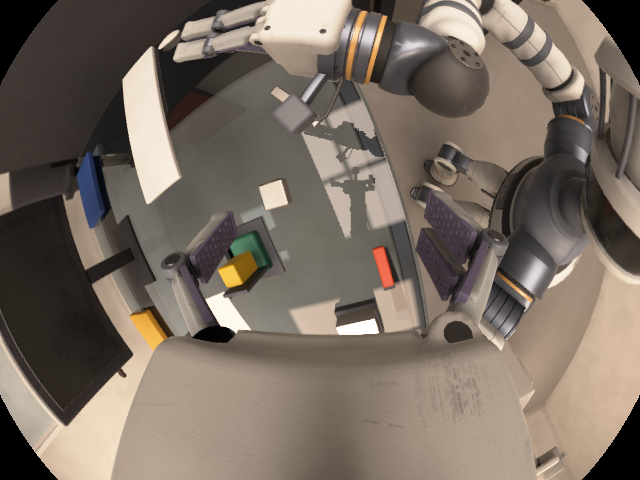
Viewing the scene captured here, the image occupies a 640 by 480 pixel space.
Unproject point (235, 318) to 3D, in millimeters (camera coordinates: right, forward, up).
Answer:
(-247, 564, -229)

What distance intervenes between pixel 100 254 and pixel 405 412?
3234 millimetres

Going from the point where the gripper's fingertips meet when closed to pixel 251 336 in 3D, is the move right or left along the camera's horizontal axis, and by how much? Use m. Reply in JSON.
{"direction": "left", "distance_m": 0.021}

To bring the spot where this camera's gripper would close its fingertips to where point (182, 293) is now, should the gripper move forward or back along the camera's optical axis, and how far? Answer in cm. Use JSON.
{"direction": "back", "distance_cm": 5.9}

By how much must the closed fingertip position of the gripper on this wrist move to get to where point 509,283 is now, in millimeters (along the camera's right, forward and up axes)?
(283, 101, -78)

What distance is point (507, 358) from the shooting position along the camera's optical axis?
74.6 centimetres

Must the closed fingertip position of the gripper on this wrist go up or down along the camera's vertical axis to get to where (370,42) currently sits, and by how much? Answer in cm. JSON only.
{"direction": "up", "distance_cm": 11.2}

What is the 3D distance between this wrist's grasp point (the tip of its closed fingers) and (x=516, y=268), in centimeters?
30.4

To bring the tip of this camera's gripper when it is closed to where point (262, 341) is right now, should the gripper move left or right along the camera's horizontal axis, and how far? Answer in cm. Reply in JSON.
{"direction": "left", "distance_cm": 1.8}

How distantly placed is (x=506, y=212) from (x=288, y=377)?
475mm

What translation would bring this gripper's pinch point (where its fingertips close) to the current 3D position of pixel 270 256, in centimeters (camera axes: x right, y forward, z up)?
(-11.8, 34.8, -4.9)

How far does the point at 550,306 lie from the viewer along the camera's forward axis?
107.4 cm

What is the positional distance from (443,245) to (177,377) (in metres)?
0.131

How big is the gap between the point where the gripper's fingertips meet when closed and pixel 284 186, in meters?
0.275

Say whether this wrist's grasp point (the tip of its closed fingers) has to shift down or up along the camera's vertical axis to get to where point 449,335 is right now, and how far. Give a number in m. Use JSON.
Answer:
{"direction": "down", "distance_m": 0.032}

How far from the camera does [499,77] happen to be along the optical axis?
708 millimetres

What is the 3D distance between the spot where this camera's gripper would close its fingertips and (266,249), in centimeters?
36.8

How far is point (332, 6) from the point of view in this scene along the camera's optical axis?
74 millimetres

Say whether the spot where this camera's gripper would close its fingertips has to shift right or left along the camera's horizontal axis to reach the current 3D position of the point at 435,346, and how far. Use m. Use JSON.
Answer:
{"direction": "right", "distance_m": 0.019}

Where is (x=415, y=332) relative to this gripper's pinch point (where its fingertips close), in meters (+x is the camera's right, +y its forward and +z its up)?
(0.017, -0.086, -0.033)
